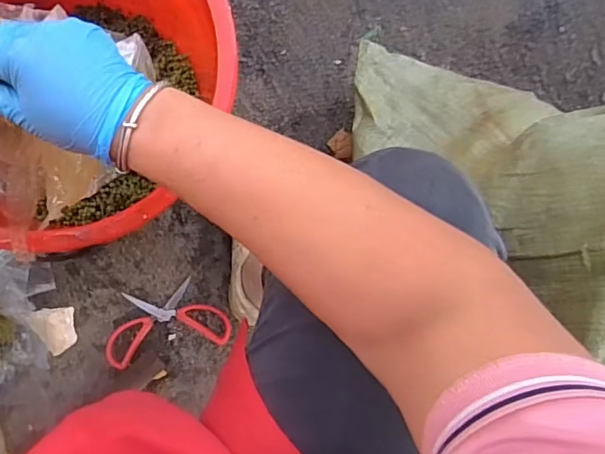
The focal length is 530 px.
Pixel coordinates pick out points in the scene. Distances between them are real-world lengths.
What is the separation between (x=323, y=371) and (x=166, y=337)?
1.477 ft

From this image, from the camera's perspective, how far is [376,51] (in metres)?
0.769

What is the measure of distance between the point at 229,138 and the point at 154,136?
0.044 metres

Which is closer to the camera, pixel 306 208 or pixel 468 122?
pixel 306 208

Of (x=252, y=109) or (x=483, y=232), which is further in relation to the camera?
(x=252, y=109)

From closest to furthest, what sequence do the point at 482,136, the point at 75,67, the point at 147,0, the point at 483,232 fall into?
the point at 75,67
the point at 483,232
the point at 147,0
the point at 482,136

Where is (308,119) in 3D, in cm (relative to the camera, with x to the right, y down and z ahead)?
(0.5, -16.5, 83.1)

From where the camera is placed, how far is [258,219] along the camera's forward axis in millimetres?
308

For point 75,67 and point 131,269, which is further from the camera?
point 131,269

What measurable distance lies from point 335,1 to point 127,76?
0.619 meters

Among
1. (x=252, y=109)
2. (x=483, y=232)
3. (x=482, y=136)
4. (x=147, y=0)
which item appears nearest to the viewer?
(x=483, y=232)

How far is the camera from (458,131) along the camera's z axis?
2.348ft

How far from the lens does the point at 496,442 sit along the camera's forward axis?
230 mm

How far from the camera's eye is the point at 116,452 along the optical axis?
0.415m

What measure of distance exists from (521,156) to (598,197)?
112 mm

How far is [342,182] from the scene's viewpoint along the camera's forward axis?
1.032 ft

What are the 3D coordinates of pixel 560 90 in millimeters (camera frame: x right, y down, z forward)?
(393, -217, 928)

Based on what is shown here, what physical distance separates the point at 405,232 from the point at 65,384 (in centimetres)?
63.7

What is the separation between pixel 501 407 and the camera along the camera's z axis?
0.241m

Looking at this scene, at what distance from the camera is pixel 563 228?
0.509 metres

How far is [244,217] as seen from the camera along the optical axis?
309 mm

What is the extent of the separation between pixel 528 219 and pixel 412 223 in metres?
0.289

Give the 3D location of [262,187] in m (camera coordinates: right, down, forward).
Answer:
(-0.024, -0.023, 0.305)
